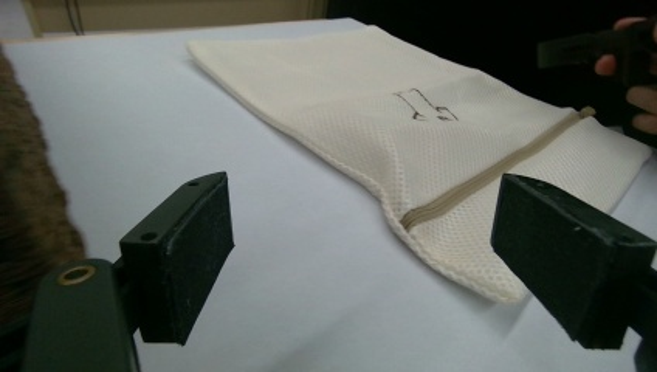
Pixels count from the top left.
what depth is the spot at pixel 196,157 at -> Roughly 22.6 cm
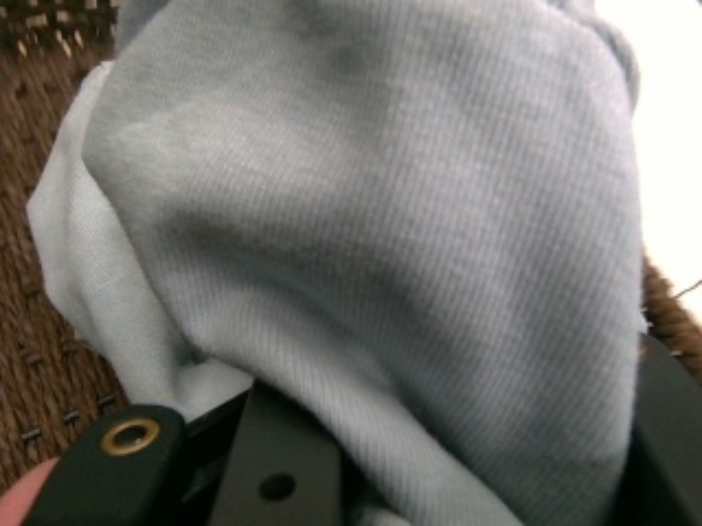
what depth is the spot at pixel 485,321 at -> Roughly 5.8 cm
